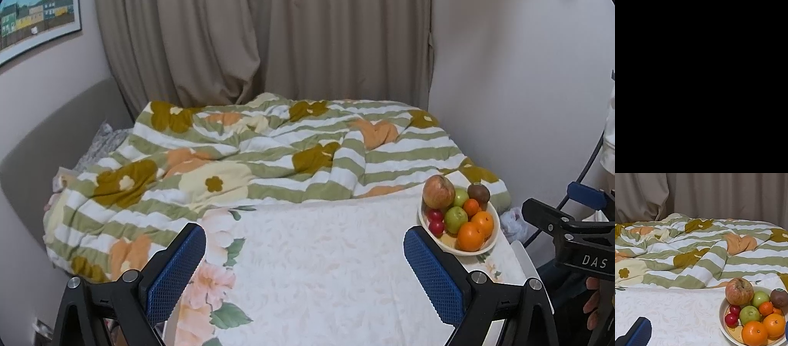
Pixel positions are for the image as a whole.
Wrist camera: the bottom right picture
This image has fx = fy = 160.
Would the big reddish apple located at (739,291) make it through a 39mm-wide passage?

no

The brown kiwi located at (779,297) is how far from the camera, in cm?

37.6cm

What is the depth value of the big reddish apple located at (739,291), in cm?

37.6cm

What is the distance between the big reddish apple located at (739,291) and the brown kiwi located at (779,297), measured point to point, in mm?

105mm

